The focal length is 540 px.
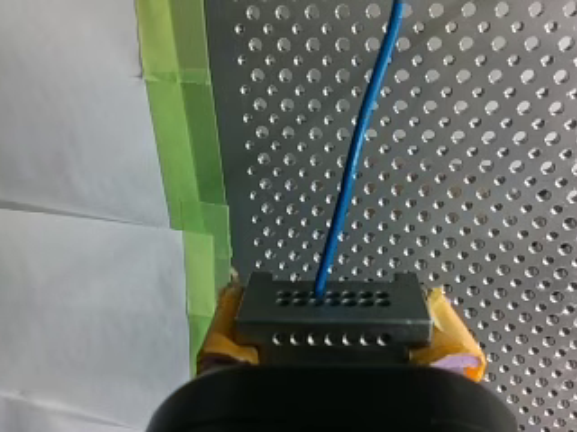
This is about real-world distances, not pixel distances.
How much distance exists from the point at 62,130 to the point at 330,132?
0.704 feet

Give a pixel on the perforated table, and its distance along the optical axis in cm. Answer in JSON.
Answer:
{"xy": [525, 180], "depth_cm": 36.8}

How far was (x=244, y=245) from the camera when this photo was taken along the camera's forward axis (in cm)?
44.1

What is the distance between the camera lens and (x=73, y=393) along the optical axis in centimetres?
58.1

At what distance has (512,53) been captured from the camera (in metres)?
0.339

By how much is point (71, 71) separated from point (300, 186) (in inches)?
7.48

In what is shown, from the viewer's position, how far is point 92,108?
42.8cm

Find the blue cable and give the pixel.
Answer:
(350, 162)

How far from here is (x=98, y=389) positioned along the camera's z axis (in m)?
0.564

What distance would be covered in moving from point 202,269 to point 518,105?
0.899ft

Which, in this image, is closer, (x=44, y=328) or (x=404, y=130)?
(x=404, y=130)

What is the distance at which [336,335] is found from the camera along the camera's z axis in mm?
113

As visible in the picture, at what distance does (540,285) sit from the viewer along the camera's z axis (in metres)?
0.395

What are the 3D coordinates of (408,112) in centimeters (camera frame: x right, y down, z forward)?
(8.2, -7.1, 36.9)

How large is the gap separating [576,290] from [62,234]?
16.54 inches

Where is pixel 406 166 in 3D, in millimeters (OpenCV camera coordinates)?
(84, -35, 383)

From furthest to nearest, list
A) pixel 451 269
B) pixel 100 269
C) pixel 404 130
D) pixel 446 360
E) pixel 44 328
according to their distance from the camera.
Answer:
1. pixel 44 328
2. pixel 100 269
3. pixel 451 269
4. pixel 404 130
5. pixel 446 360

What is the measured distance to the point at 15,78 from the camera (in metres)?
0.436

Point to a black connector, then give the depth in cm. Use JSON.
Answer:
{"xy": [334, 312], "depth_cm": 11.5}

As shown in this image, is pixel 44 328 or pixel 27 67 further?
pixel 44 328
